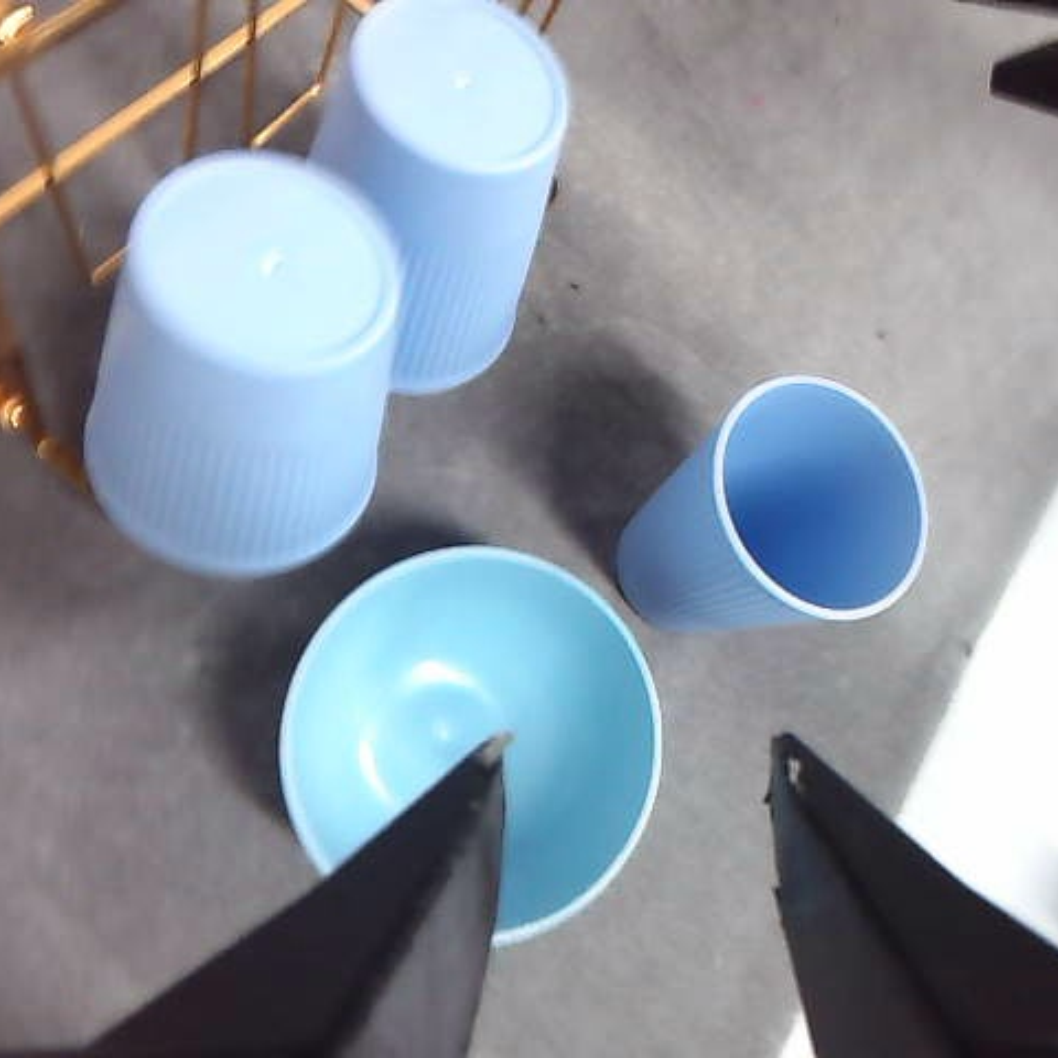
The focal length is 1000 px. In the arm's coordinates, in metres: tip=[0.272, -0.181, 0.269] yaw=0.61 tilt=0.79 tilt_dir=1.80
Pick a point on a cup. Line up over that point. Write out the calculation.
Cup: at (783, 514)
Spot straight below the gripper: (387, 866)
Gap right in the picture ≈ 0.136 m
Gap up in the picture ≈ 0.130 m
Picture right, in the arm's axes = (cos(yaw), sin(yaw)) = (cos(0.61), sin(0.61)) = (0.820, 0.573)
Picture up, in the arm's axes = (-sin(yaw), cos(yaw)) = (-0.573, 0.820)
Move = gap right * picture right + gap up * picture up = 0.136 * (0.820, 0.573) + 0.130 * (-0.573, 0.820) = (0.037, 0.185) m
Target = tip + move = (0.272, -0.181) + (0.037, 0.185) = (0.309, 0.004) m
Length of the move = sqrt(0.037^2 + 0.185^2) = 0.189 m
Lined up to begin with (within 0.02 m)? 0.189 >= 0.02, so no
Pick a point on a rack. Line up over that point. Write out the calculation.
Rack: at (7, 245)
Spot straight below the gripper: (387, 866)
Gap right in the picture ≈ -0.148 m
Gap up in the picture ≈ 0.202 m
Picture right, in the arm's axes = (cos(yaw), sin(yaw)) = (cos(0.61), sin(0.61)) = (0.820, 0.573)
Picture up, in the arm's axes = (-sin(yaw), cos(yaw)) = (-0.573, 0.820)
Move = gap right * picture right + gap up * picture up = -0.148 * (0.820, 0.573) + 0.202 * (-0.573, 0.820) = (-0.237, 0.081) m
Target = tip + move = (0.272, -0.181) + (-0.237, 0.081) = (0.035, -0.100) m
Length of the move = sqrt((-0.237)^2 + 0.081^2) = 0.250 m
Lined up to begin with (within 0.02 m)? 0.250 >= 0.02, so no
